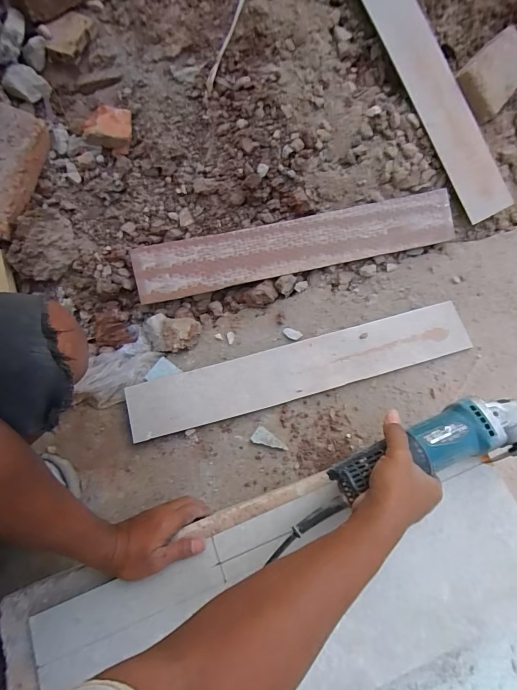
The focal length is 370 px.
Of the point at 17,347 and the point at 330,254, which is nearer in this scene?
the point at 17,347

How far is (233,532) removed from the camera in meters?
0.463

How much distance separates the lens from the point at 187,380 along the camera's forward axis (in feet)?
2.060

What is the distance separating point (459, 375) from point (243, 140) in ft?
1.850

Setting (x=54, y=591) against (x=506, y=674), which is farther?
(x=506, y=674)

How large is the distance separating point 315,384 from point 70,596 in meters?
0.439

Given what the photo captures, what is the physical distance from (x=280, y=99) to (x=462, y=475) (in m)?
0.691

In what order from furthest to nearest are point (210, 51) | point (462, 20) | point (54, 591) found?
point (462, 20) > point (210, 51) > point (54, 591)

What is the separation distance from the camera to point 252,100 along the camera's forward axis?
66.9 centimetres

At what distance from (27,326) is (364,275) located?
1.864 feet

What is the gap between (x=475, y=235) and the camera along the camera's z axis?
2.461 ft

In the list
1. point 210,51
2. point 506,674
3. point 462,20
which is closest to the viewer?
point 506,674

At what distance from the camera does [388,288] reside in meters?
0.699

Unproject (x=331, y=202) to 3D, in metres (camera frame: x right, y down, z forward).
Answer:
(0.141, -0.274, 0.710)

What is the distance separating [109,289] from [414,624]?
64.8 cm

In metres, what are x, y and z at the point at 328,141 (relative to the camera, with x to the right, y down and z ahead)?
(0.135, -0.394, 0.716)

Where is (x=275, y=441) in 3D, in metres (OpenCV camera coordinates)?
(0.027, 0.157, 0.599)

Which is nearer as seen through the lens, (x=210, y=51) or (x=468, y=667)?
(x=468, y=667)

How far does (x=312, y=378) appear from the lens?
0.627 meters

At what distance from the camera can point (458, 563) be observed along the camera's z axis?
17.38 inches

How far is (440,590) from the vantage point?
17.02 inches

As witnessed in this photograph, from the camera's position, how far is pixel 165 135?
647 millimetres

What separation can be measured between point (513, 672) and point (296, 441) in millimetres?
417
